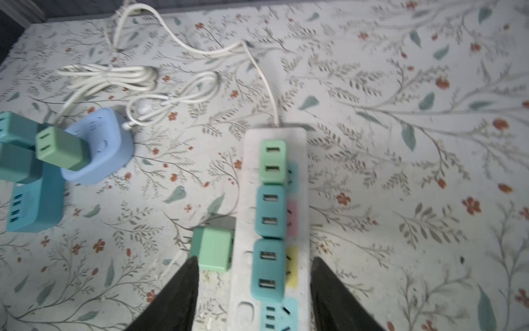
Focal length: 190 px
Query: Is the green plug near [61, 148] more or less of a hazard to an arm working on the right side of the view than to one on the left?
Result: Less
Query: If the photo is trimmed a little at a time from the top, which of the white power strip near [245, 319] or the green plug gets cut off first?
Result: The green plug
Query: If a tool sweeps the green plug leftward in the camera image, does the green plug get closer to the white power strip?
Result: No
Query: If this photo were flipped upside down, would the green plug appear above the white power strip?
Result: No
